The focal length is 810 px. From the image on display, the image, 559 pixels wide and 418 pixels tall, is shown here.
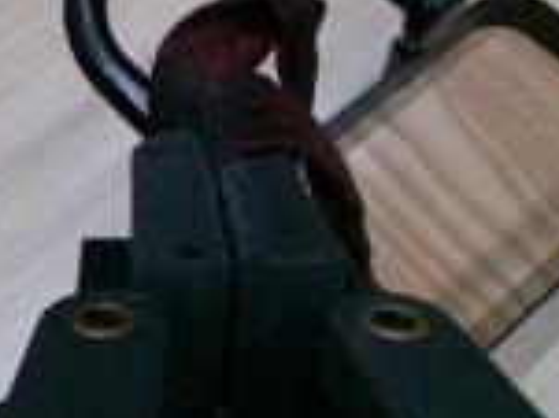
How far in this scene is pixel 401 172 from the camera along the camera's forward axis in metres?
0.326

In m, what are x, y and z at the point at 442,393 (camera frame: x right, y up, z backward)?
(0.013, -0.015, -0.070)

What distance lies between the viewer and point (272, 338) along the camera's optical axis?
0.087m

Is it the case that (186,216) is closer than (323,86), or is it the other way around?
(186,216)

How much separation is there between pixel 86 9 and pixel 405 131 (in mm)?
211

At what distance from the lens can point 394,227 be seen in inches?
12.44

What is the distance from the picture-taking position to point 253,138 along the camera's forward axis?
0.372ft

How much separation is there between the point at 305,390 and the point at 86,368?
2.8 cm

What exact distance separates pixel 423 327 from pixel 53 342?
3.5 cm

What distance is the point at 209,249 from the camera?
0.288 feet

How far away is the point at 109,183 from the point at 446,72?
0.146 m

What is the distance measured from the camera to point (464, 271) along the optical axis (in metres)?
0.310

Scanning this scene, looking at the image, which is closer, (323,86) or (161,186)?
(161,186)

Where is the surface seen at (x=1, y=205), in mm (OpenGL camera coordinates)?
(-117, 2, -325)

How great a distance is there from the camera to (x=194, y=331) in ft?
0.283

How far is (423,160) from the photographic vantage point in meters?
0.328

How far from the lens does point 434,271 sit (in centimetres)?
30.9

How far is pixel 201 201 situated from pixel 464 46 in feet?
0.897

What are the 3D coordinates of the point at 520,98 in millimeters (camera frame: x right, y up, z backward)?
(94, 45, -340)

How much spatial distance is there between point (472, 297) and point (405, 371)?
0.790ft
